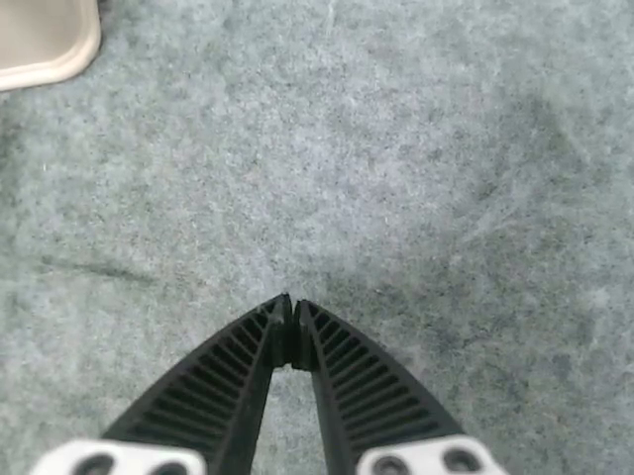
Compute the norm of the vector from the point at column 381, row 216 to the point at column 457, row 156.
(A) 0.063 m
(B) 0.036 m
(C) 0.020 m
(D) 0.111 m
B
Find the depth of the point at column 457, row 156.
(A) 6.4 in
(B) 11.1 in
A
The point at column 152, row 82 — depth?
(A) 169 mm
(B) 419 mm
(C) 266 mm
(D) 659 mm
A
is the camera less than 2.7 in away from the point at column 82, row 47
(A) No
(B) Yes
A
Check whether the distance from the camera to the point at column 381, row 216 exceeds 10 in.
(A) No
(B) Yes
A
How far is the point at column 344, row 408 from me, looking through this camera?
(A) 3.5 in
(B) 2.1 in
A
